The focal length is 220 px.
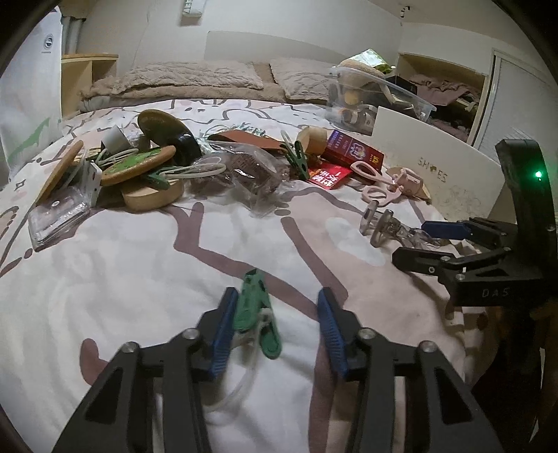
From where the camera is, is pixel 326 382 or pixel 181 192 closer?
pixel 326 382

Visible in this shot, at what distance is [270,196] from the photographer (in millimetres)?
207

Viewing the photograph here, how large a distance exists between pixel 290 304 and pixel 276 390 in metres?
0.05

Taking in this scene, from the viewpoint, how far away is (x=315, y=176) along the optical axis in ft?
0.84

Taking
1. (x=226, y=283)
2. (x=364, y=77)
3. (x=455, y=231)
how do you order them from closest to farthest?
(x=226, y=283)
(x=455, y=231)
(x=364, y=77)

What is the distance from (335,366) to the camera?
75 mm

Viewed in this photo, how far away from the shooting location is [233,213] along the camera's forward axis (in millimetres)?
176

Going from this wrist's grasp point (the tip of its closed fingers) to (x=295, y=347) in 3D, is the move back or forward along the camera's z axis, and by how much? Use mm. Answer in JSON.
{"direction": "back", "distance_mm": 35}

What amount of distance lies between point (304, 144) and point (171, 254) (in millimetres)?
215

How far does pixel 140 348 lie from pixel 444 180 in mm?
372

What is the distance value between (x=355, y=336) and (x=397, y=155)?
0.37 meters

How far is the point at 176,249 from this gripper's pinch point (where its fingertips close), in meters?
0.07

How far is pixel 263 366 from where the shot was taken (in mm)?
86

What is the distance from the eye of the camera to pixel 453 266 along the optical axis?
10.2cm

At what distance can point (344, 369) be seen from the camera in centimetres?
6.5

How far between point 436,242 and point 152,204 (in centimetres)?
28.1

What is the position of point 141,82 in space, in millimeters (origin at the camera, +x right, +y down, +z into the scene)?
(-540, -625, 548)

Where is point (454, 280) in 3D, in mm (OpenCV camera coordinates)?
(106, 25, 94)

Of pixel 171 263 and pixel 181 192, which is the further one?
pixel 181 192

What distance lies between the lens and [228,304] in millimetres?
98

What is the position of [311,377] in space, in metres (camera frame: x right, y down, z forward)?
(0.016, 0.065, 0.085)

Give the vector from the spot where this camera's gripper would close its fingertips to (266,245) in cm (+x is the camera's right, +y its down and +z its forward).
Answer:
(-0.7, -3.0, 2.0)

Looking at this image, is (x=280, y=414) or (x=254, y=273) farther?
(x=254, y=273)

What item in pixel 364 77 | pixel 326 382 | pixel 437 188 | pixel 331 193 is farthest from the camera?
pixel 364 77

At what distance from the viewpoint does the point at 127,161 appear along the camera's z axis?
185 mm

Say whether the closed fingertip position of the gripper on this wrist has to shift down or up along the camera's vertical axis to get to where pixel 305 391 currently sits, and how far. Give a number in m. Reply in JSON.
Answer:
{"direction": "down", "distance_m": 0.035}

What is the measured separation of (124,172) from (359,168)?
272 mm
